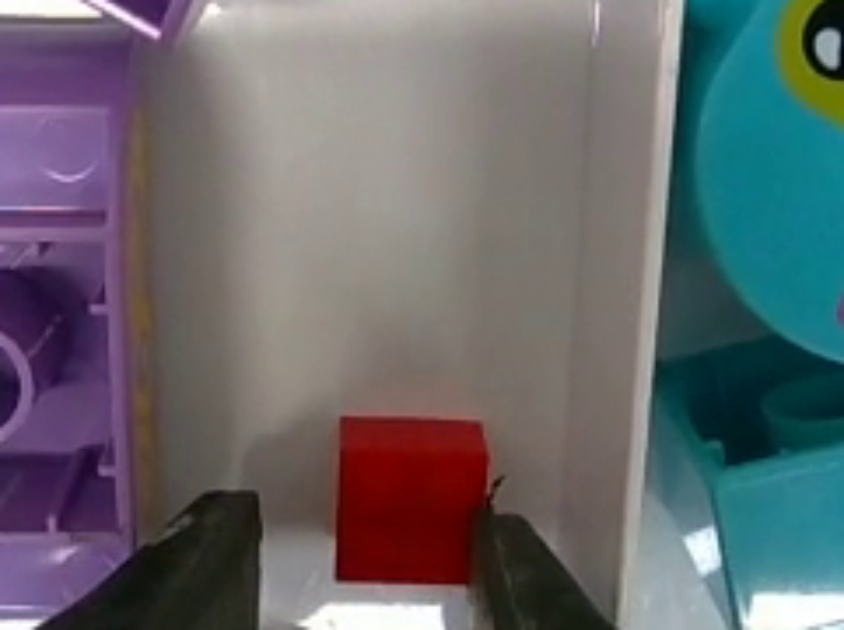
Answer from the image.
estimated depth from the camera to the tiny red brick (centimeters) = 15
